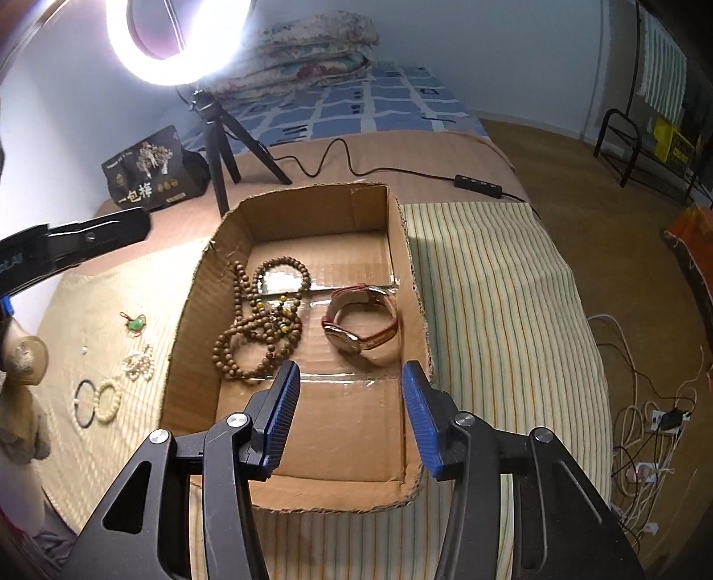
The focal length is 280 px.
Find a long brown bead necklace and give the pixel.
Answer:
(263, 330)

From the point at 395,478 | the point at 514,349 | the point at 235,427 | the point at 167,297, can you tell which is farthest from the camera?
the point at 167,297

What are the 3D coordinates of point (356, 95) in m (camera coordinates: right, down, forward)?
(0.016, -0.622, 0.682)

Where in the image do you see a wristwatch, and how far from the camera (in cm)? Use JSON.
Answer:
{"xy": [361, 323], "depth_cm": 22.9}

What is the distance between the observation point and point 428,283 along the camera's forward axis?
0.244 m

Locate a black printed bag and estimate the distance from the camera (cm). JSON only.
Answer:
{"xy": [149, 171], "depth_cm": 36.5}

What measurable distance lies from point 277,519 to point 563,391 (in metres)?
0.251

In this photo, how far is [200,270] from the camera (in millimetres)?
214

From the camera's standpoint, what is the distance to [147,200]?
0.401 metres

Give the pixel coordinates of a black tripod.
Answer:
[222,147]

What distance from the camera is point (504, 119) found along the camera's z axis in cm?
118.0

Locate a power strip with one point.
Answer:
(644, 473)

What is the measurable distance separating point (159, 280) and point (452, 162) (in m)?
0.462

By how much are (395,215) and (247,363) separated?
180 millimetres

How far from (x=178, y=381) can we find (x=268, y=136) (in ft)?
1.960

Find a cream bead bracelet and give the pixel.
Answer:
(108, 399)

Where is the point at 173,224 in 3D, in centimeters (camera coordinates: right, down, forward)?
(-29.8, -12.1, 37.9)

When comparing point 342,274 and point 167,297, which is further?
point 167,297

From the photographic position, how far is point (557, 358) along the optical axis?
0.188 metres

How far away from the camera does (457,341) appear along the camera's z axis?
0.211 meters

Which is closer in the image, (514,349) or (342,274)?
(514,349)

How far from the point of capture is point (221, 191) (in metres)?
0.324

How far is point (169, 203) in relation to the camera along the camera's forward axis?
41.4 centimetres
